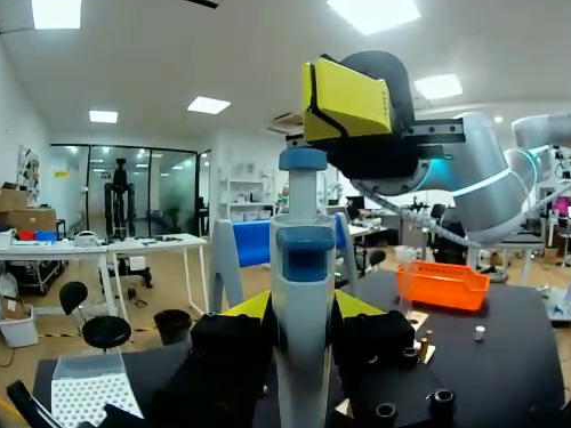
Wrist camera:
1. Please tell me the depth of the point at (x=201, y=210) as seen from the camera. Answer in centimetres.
About 602.9 centimetres
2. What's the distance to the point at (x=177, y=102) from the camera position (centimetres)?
About 334.5 centimetres
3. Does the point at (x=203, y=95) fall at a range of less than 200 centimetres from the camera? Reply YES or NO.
NO
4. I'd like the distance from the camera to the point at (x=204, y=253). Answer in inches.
About 179.0 inches
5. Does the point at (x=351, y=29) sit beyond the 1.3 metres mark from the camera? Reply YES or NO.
YES
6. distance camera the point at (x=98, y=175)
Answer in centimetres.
About 427.0 centimetres
